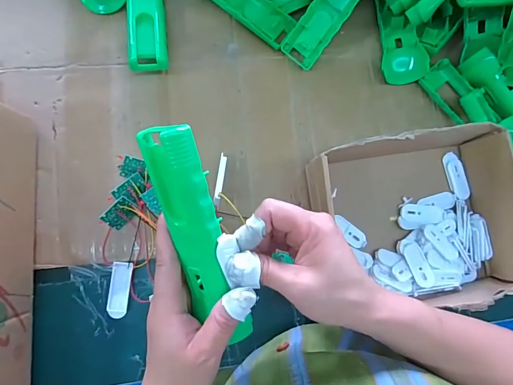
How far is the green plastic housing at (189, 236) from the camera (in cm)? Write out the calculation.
Opposite edges: (149, 128), (209, 315)
Real size ≈ 13.5 cm
Size in pixels = √((209 − 149)² + (315 − 128)²) = 196 px
Focal length ≈ 350 px
Distance = focal length × real size / size in pixels = 350 × 13.5 / 196 = 24.1 cm
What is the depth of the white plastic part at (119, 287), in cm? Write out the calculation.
Opposite edges: (123, 261), (115, 319)
Real size ≈ 6.2 cm
Size in pixels = √((123 − 115)² + (319 − 261)²) = 59 px
Distance = focal length × real size / size in pixels = 350 × 6.2 / 59 = 36.8 cm
